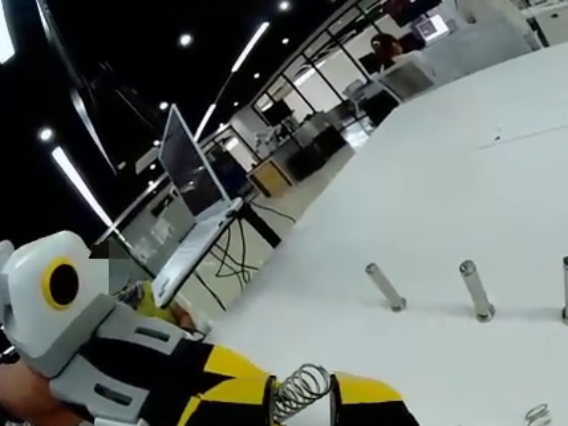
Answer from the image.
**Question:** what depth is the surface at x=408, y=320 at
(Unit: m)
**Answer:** Somewhere near 0.23 metres.

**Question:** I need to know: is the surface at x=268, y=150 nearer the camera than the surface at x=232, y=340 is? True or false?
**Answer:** false

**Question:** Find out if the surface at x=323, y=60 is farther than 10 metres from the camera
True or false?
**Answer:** false

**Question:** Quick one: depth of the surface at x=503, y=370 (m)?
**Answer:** Around 0.12 metres.

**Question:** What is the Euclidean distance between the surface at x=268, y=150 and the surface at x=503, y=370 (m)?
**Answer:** Close to 5.45 metres.

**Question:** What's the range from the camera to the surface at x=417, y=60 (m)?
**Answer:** Estimated at 1.60 metres.

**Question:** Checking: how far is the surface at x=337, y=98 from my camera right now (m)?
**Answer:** Its depth is about 5.36 metres.

